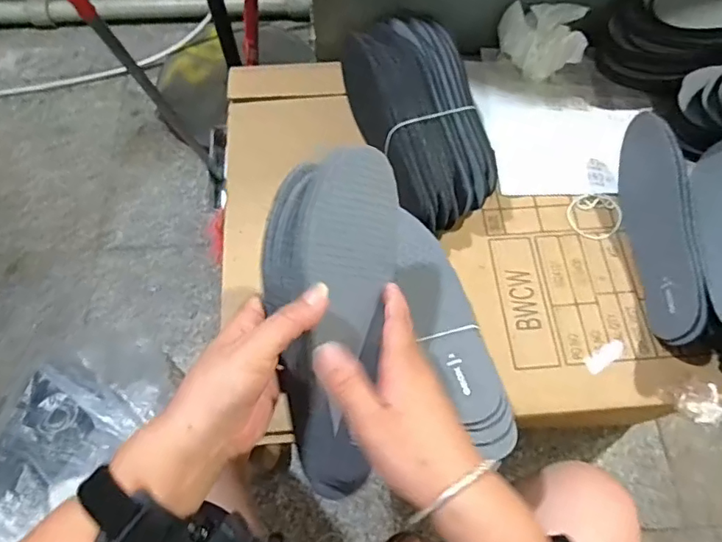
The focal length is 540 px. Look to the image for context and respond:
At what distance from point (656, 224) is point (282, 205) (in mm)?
369

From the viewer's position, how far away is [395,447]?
0.292 meters

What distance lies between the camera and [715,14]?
0.558 m

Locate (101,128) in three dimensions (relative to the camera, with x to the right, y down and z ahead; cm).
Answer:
(-64.0, -35.2, 133.3)

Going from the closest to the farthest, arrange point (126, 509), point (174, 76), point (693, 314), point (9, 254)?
point (126, 509) < point (693, 314) < point (9, 254) < point (174, 76)

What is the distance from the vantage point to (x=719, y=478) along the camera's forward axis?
1.058m

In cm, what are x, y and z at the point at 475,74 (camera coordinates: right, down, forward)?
(13.8, -23.6, 64.8)

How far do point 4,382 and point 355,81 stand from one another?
0.959m

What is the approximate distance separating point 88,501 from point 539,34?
61.6 centimetres

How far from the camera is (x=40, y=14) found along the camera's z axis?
143.1cm

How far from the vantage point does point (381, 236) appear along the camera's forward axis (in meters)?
0.388

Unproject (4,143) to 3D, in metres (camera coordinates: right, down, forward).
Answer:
(-0.874, -0.314, 1.324)

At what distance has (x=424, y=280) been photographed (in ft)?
1.555

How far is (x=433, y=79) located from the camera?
0.543 meters

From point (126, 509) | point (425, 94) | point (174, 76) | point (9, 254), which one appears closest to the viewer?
point (126, 509)

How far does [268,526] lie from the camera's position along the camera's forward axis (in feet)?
3.197

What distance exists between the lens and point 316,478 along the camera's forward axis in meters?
0.354

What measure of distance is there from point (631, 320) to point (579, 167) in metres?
0.180

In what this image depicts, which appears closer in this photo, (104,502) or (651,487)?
(104,502)

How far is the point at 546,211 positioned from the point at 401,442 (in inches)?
14.23

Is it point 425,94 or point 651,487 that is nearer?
point 425,94

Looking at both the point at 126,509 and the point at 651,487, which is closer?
the point at 126,509

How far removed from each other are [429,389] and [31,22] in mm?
1603
